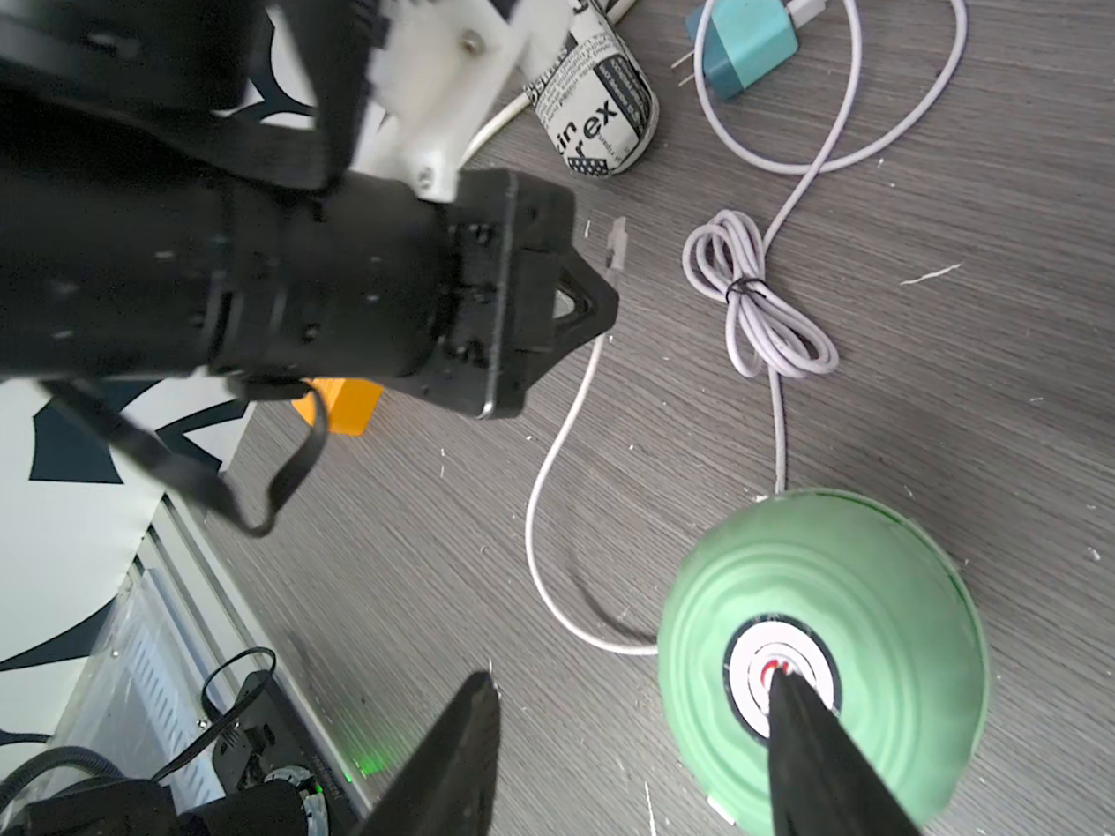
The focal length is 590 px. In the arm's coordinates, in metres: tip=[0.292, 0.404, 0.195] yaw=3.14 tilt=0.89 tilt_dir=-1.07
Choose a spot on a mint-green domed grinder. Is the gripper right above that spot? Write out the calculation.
Mint-green domed grinder: pixel (879, 587)
Where the gripper would land: (774, 648)
Offset right in the image ≈ 0.025 m
Offset up in the image ≈ 0.014 m
Image right, in the arm's axes = (cos(yaw), sin(yaw)) = (cos(3.14), sin(3.14)) = (-1.000, 0.002)
Image up, in the arm's axes = (-sin(yaw), cos(yaw)) = (-0.002, -1.000)
Move = offset right * image right + offset up * image up = 0.025 * (-1.000, 0.002) + 0.014 * (-0.002, -1.000) = (-0.025, -0.014) m
Goal = tip + move = (0.292, 0.404) + (-0.025, -0.014) = (0.267, 0.390) m
Distance to move = sqrt((-0.025)^2 + (-0.014)^2) = 0.029 m
Lined up (within 0.02 m)? 0.029 >= 0.02, so no
